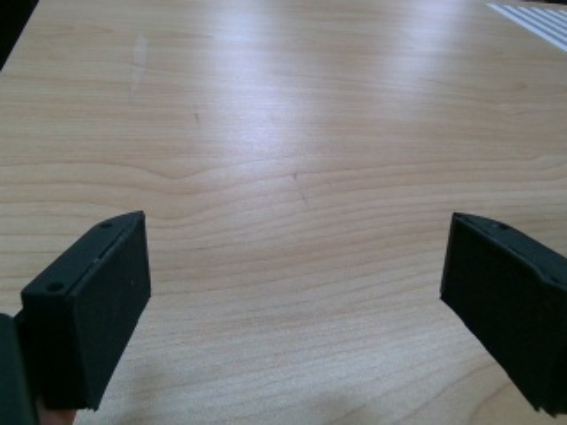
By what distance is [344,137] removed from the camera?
0.724ft

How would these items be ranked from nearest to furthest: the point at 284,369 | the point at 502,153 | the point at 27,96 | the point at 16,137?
1. the point at 284,369
2. the point at 16,137
3. the point at 27,96
4. the point at 502,153

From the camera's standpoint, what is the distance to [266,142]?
0.204 m

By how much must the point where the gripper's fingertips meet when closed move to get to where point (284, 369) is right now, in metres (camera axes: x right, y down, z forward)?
(-0.003, 0.042, 0.008)

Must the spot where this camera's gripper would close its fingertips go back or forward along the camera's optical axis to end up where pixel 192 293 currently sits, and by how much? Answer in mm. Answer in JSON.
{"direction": "forward", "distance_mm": 20}

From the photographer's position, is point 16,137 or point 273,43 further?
point 273,43

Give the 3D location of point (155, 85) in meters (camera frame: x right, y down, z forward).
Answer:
(-0.076, -0.075, 0.223)

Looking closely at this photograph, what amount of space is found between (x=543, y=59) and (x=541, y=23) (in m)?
0.129

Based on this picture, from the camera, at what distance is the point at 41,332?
0.197 feet

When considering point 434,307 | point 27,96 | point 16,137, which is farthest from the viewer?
point 27,96

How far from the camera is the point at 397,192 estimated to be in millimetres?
194

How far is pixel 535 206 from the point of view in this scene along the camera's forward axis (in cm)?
20.7

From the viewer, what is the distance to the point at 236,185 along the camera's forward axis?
0.578ft

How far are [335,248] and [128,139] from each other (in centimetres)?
11.3

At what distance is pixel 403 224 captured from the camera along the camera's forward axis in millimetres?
179

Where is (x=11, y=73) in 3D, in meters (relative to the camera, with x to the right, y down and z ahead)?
(-0.152, -0.078, 0.206)

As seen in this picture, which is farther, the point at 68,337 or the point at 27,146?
the point at 27,146

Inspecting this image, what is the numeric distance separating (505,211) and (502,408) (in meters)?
0.105

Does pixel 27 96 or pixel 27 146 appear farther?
pixel 27 96

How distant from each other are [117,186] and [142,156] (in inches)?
0.89

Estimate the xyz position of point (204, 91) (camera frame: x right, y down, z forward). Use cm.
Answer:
(-4.8, -7.3, 22.9)

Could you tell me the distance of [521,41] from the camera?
1.334 feet

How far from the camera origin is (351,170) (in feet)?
0.656

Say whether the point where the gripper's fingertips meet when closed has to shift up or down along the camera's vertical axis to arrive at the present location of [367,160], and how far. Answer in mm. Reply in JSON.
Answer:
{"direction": "up", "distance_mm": 36}

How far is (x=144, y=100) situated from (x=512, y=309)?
19.9 cm

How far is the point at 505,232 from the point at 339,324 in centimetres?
6.8

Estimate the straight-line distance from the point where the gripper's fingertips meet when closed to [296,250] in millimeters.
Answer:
43
